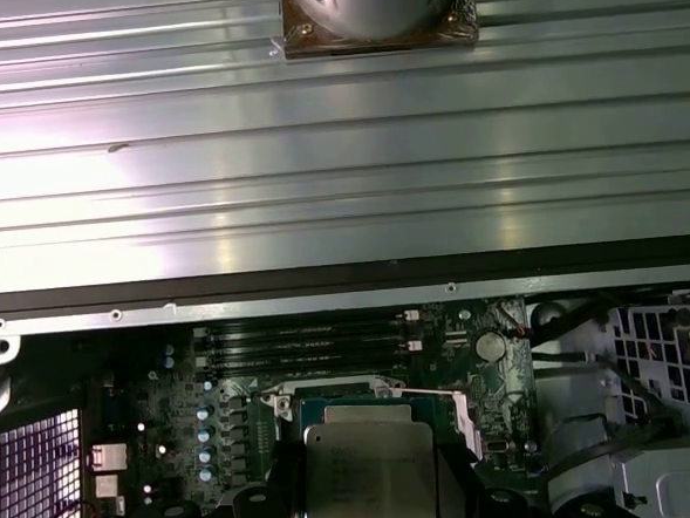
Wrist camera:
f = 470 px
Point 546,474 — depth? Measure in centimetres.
I'd say 30 centimetres.

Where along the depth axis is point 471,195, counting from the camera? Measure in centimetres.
Approximately 38 centimetres.

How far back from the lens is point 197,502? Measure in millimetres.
Point 197,502 sits about 319 millimetres away.

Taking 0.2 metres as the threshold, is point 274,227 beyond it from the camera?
yes

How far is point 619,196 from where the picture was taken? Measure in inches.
Maybe 15 inches.

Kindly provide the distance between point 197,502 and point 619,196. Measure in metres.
About 0.39 metres, straight-line.

